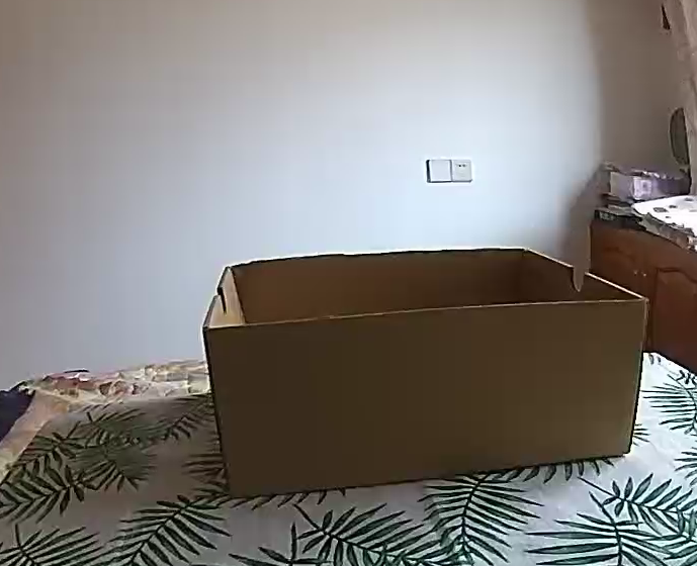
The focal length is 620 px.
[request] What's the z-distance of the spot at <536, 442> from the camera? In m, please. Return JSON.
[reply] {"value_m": 0.412}
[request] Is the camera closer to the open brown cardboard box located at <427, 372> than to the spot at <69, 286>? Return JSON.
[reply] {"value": true}
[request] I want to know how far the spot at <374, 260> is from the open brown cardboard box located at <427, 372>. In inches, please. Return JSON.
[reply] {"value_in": 9.2}
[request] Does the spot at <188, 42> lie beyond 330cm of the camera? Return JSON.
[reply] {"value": false}
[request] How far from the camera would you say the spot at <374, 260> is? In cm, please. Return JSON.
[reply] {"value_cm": 60.7}
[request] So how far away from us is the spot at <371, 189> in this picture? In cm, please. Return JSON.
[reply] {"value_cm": 223.3}
